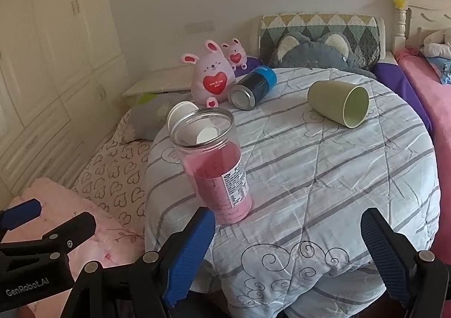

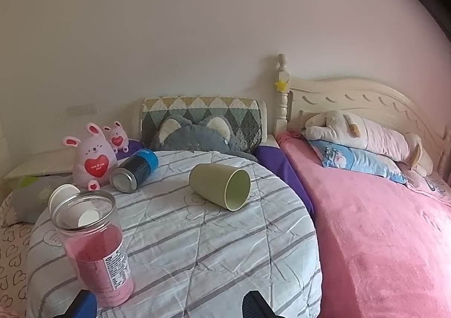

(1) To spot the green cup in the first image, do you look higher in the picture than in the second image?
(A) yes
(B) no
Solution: A
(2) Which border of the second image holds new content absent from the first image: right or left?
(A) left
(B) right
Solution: B
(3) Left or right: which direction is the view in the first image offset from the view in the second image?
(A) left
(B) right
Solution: A
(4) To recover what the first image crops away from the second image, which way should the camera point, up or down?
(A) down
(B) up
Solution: B
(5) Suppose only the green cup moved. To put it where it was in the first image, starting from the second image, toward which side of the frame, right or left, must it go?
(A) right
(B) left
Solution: A
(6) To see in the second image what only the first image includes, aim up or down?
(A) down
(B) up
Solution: A
